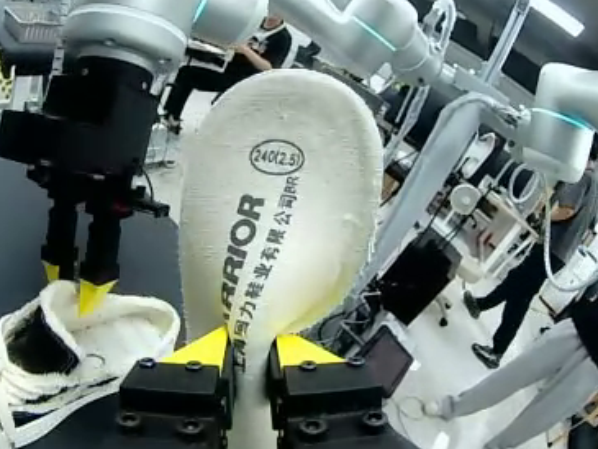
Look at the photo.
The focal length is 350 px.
[request] Compute the depth of the surface at <117, 323> in camera coordinates. [cm] Return JSON.
[reply] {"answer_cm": 30.0}
[request] Give me the range from the camera to the surface at <348, 372>. [cm] Return JSON.
[reply] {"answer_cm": 8.4}
[request] Estimate the distance between the camera and the surface at <235, 76>. [cm] Return JSON.
[reply] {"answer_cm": 233.9}
[request] depth of the surface at <287, 204>
[cm] Return JSON.
[reply] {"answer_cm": 10.9}
